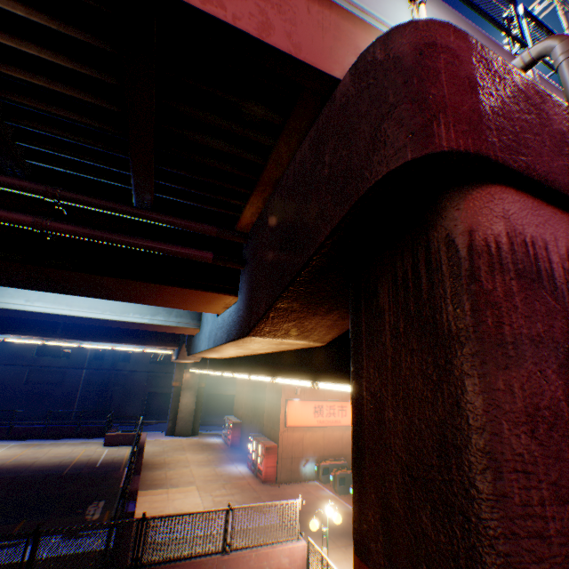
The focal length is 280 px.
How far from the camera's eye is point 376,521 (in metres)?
2.19

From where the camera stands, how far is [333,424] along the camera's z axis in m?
19.3

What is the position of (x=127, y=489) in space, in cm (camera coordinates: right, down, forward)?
(-550, 718, 997)

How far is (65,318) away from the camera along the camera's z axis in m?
9.64

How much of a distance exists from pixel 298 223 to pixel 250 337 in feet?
7.06

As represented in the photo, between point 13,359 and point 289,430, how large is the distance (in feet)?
112

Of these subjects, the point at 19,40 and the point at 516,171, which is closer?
the point at 516,171

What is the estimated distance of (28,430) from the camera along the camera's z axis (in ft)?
77.5

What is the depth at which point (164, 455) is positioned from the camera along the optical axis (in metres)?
21.1

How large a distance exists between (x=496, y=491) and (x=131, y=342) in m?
21.1

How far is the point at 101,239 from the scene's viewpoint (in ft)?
14.7

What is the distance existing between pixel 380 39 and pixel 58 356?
44.3 metres

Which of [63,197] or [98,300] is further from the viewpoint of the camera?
[98,300]

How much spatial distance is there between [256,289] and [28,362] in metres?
41.7

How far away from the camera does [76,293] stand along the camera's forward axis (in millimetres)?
5996

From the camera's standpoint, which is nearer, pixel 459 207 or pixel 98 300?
pixel 459 207

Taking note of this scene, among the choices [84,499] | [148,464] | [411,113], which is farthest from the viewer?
[148,464]

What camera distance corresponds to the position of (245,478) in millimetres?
17469

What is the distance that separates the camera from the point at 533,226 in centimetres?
214

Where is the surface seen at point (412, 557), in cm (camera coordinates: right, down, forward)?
(84, 179, 187)

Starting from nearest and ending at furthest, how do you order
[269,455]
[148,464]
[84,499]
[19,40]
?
[19,40] < [84,499] < [269,455] < [148,464]

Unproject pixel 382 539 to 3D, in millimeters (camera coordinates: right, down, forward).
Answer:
(728, 1889, 2109)

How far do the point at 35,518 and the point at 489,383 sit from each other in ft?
58.4
